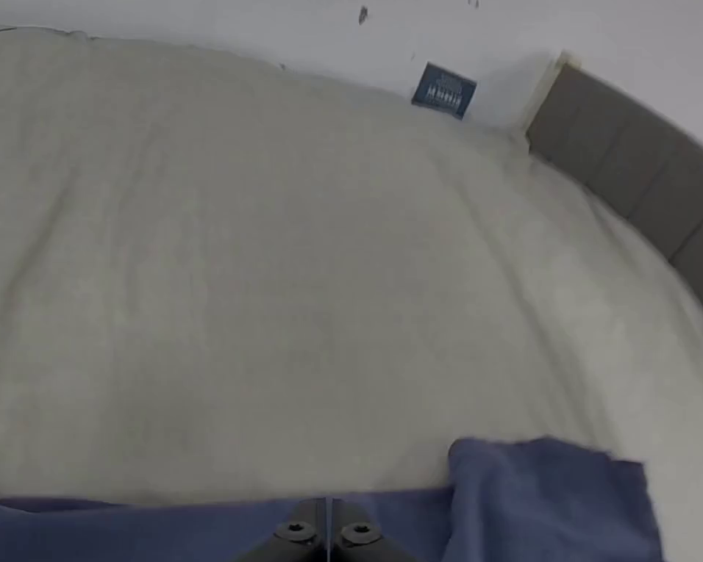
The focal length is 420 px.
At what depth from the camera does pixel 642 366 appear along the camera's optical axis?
452 millimetres

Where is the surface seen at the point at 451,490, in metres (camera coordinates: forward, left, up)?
(0.229, -0.062, -0.127)

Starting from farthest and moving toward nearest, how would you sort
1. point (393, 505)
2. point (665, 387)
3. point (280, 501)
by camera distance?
point (665, 387) > point (393, 505) > point (280, 501)

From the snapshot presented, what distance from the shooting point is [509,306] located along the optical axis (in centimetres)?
41.8

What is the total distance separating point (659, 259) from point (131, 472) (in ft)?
3.040

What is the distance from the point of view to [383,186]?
512 mm

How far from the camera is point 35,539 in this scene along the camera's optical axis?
0.119 meters

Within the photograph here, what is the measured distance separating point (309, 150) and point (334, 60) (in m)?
0.645

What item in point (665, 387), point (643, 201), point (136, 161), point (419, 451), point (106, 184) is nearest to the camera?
point (419, 451)

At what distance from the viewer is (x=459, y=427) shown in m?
0.276

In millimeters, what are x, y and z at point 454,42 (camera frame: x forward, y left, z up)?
(1038, -289, 673)

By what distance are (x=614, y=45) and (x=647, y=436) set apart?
1359mm

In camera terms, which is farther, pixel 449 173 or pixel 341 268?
pixel 449 173

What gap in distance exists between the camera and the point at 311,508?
0.322 feet

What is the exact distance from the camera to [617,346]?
457mm

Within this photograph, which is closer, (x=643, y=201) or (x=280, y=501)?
(x=280, y=501)

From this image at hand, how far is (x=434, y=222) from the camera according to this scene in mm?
490

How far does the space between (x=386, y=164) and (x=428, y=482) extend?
44.2cm

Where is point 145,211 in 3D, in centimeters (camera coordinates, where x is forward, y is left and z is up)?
(31.2, 16.6, 5.9)

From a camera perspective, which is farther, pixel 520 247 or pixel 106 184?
pixel 520 247

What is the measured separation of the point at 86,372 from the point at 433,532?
21.3cm

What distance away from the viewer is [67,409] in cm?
17.6

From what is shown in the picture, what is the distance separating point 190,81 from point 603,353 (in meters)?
0.703
